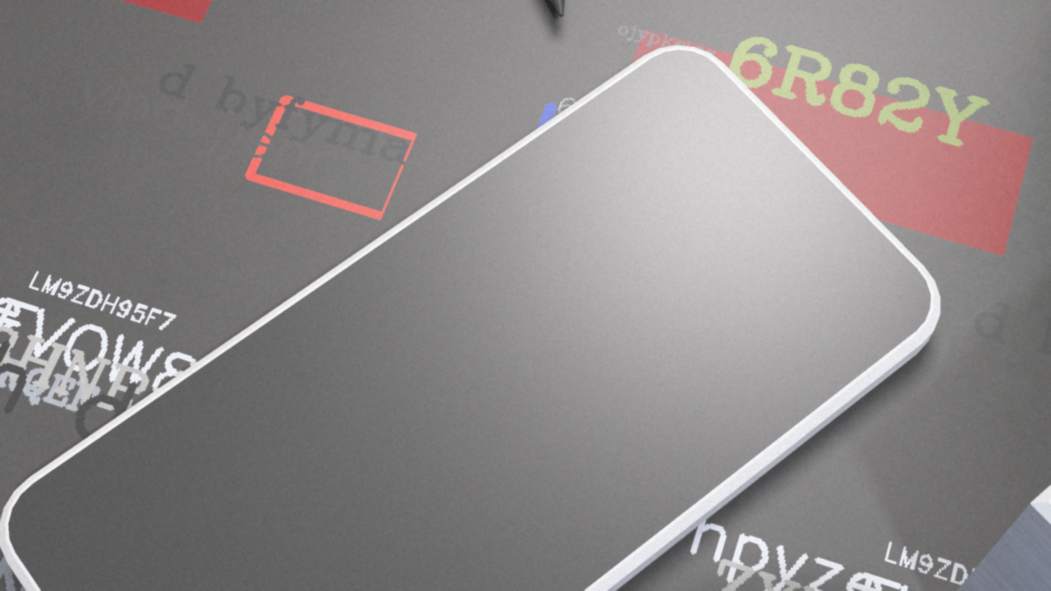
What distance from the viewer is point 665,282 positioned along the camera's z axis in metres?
0.30

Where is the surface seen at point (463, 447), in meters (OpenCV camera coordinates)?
(-0.011, 0.026, 0.291)

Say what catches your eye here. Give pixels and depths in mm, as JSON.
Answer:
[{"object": "phone", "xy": [509, 371], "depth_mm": 297}]

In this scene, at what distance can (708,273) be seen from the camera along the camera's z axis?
0.30m

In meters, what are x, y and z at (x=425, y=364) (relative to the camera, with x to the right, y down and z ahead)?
(-0.017, 0.012, 0.297)

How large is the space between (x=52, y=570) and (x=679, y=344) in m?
0.11

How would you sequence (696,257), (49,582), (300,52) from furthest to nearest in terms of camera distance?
1. (300,52)
2. (696,257)
3. (49,582)

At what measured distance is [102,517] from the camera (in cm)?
28.6

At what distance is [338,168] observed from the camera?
323mm

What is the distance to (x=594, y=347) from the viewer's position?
29.8 centimetres

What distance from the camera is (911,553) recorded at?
29.1cm

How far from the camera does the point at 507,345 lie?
0.30 metres

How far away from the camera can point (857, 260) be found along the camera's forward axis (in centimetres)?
30.5

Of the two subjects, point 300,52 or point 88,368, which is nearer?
point 88,368

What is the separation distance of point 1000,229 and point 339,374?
12.5cm

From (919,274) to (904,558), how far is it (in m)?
0.05

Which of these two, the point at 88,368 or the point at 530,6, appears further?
the point at 530,6
